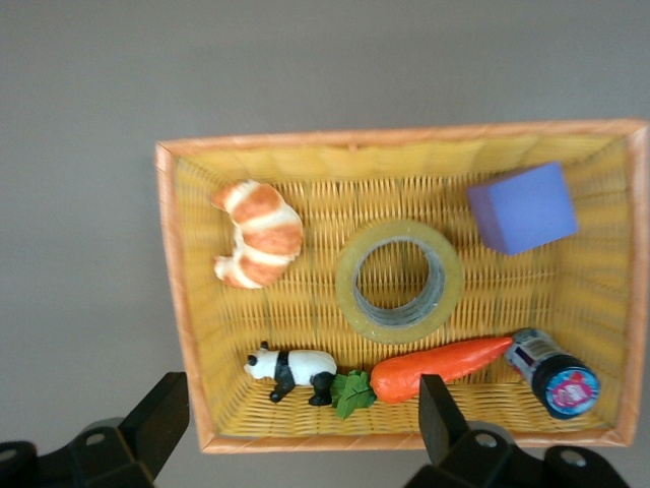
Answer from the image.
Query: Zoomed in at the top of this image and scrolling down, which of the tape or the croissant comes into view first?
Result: the croissant
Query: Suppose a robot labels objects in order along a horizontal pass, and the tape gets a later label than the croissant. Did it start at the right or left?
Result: left
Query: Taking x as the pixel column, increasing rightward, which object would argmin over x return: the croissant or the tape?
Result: the croissant
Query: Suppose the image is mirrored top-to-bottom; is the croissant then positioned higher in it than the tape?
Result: no
